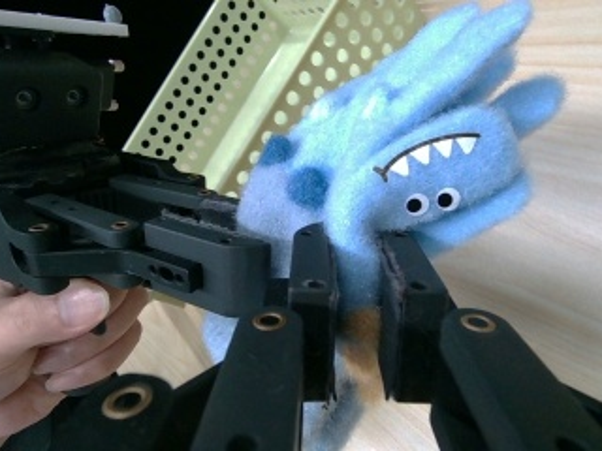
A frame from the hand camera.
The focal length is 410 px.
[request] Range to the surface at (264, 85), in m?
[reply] 0.439
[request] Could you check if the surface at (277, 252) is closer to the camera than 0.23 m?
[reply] yes
